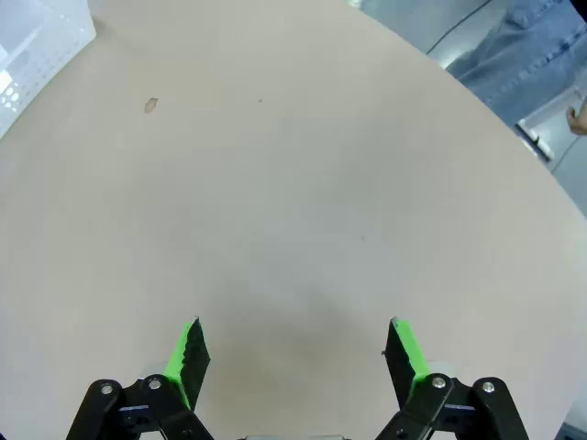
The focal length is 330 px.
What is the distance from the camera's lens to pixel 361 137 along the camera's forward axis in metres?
0.281

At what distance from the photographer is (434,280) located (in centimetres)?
27.0

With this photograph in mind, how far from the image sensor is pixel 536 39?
44.4 centimetres

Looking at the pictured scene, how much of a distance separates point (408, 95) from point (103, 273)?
1.046 ft

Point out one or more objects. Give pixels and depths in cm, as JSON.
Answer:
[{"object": "basket", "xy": [37, 49], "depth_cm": 20.8}]

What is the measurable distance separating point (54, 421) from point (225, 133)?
0.966 feet

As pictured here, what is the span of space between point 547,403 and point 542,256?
0.177 m

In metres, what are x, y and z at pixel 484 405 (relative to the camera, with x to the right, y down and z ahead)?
(0.055, 0.050, 0.076)

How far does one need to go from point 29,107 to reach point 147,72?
0.133 metres

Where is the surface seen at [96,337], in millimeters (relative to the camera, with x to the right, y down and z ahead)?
(-156, 83, 220)

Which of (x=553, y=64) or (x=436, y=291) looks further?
(x=553, y=64)

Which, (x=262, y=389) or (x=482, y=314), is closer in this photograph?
(x=262, y=389)

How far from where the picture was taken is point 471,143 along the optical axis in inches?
11.87

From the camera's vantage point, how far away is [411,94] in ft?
0.983

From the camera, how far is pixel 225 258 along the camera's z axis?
0.810 ft

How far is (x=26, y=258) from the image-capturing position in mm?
219

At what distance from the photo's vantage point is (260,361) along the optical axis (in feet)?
0.779

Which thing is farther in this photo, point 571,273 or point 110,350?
point 571,273
